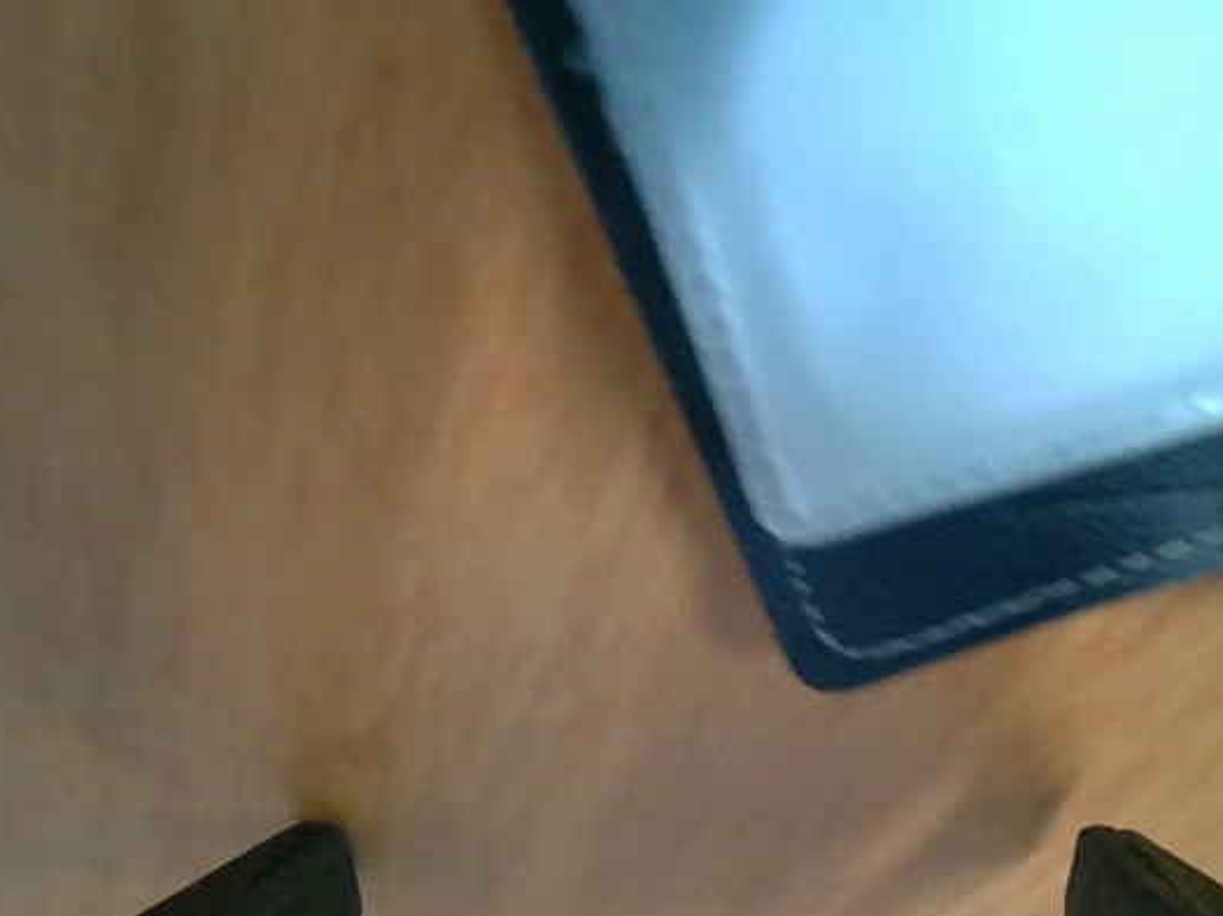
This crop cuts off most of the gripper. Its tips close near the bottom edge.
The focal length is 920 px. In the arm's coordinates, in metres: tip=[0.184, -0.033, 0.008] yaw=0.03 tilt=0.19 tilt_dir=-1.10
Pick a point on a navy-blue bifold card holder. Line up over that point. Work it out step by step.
Navy-blue bifold card holder: at (902, 546)
Spot straight below the gripper: (708, 843)
Error right in the picture ≈ 0.014 m
Error up in the picture ≈ 0.044 m
Picture right, in the arm's axes = (cos(yaw), sin(yaw)) = (cos(0.03), sin(0.03)) = (1.000, 0.030)
Picture up, in the arm's axes = (-sin(yaw), cos(yaw)) = (-0.030, 1.000)
Move = error right · picture right + error up · picture up = 0.014 · (1.000, 0.030) + 0.044 · (-0.030, 1.000) = (0.013, 0.044) m
New position = tip + move = (0.184, -0.033) + (0.013, 0.044) = (0.197, 0.011) m
Length of the move = √(0.013² + 0.044²) = 0.046 m
Lined up before moving (within 0.02 m)? 0.046 ≥ 0.02, so no
